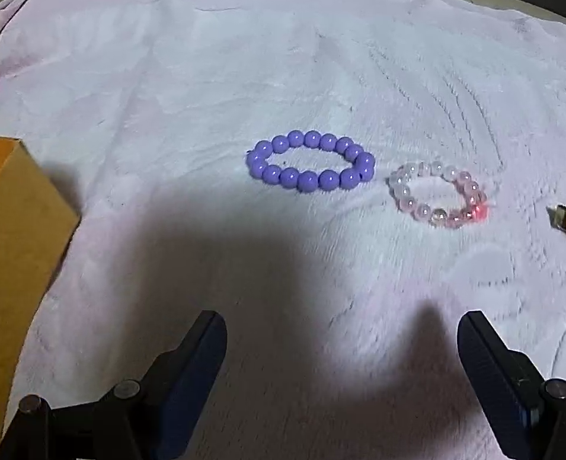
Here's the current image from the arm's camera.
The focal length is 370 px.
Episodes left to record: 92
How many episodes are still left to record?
There are 92 episodes left to record.
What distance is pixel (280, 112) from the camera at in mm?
216
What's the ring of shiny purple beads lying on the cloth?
It looks like a beaded bracelet.
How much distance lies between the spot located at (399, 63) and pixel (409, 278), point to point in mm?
182
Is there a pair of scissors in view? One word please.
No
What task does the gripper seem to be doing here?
It seems to be getting ready to pick up one of the beaded loops from the cloth.
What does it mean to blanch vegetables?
Boil briefly, then chill in ice water
